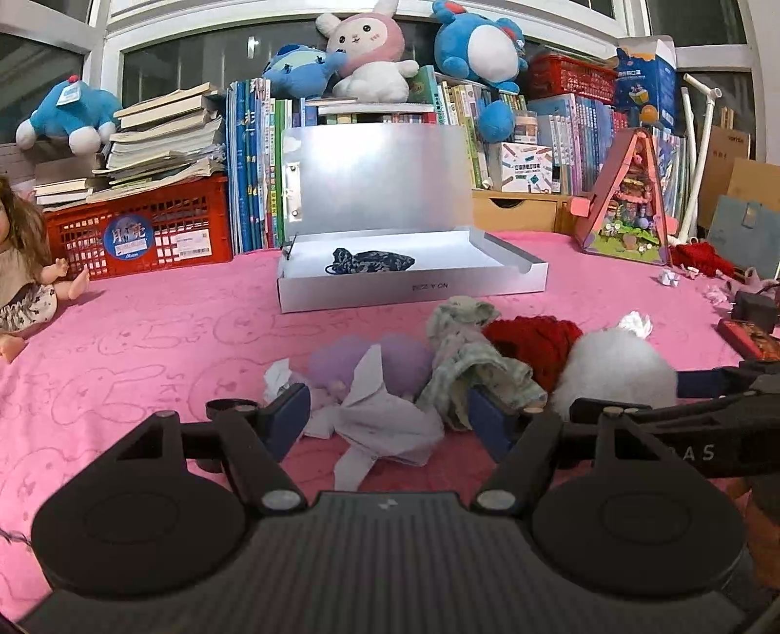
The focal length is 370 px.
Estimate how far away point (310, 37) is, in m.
0.663
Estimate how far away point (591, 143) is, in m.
0.672
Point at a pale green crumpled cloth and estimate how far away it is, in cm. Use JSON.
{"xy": [471, 364], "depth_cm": 16.4}
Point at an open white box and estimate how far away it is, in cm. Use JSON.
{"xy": [415, 290], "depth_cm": 36.9}
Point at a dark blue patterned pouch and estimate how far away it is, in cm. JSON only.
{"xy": [373, 261], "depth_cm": 39.8}
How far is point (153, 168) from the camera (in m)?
0.449
